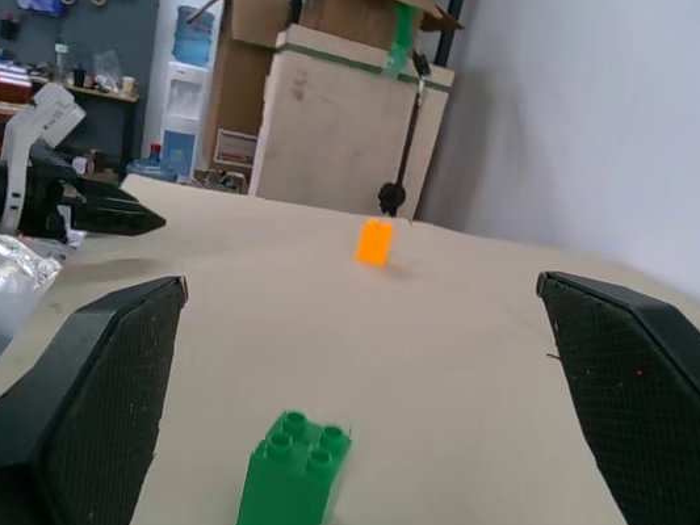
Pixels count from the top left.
<question>What is the depth value of the surface at (595, 307) (cm)? Number only.</question>
<answer>8.5</answer>
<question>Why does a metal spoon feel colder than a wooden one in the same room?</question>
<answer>Metal conducts heat away from your hand faster than wood does.</answer>
<question>Pick the nearer of the orange-yellow cube at (374, 240) and the green cube at (296, 488).</question>
<answer>green cube</answer>
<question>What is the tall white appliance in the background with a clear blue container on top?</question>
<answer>A water dispenser</answer>
<question>Please tell me the depth of the surface at (427, 95) as seen from the camera. Report lengths in cm. Number only.</question>
<answer>129.8</answer>
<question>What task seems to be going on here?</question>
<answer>A gripper seems to be getting ready to pick up a toy block.</answer>
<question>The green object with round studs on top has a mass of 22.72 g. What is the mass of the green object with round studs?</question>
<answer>22.72 g</answer>
<question>depth of the surface at (38, 158)
Report lengths in cm. Number only.</question>
<answer>36.9</answer>
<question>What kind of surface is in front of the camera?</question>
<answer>A plain, light-coloured tabletop</answer>
